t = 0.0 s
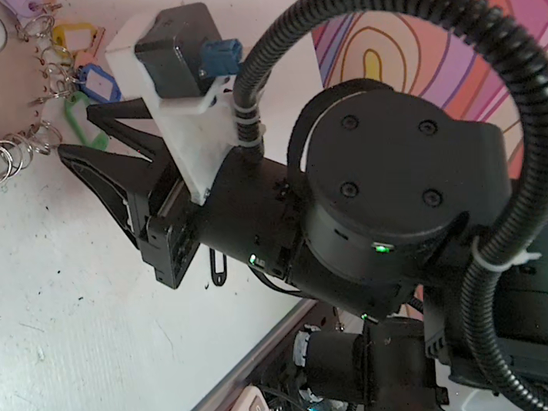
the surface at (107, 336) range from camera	36 cm.
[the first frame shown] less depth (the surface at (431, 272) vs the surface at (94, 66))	The surface at (431, 272).
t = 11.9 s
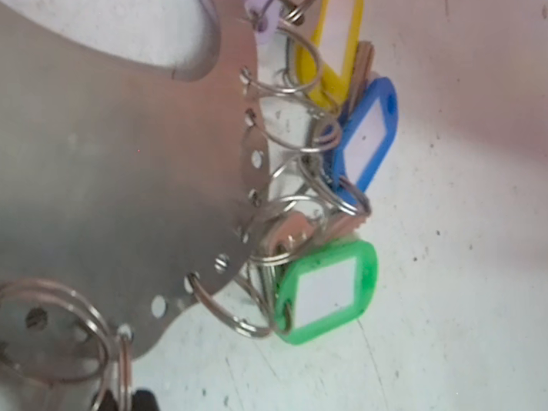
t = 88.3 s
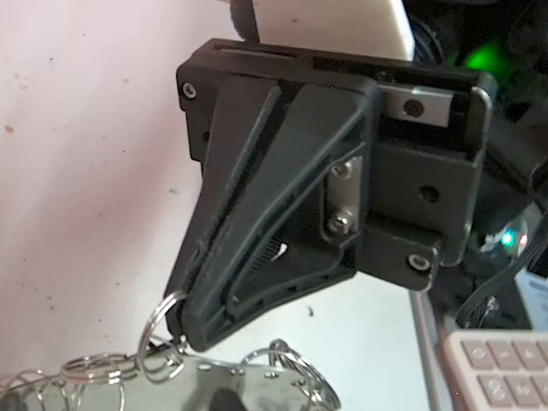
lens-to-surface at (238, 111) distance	17 cm.
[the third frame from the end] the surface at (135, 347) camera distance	39 cm.
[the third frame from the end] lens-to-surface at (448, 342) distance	28 cm.
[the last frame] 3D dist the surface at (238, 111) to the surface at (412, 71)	5 cm.
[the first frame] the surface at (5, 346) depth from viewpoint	29 cm.
